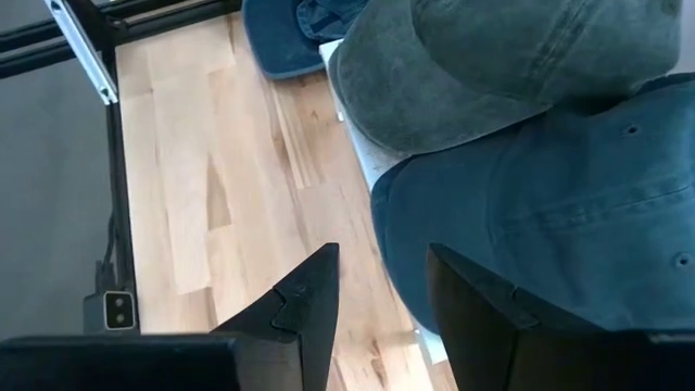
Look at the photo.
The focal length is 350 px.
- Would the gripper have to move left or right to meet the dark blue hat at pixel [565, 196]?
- Right
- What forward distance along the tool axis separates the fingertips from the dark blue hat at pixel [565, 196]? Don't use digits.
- Eight centimetres
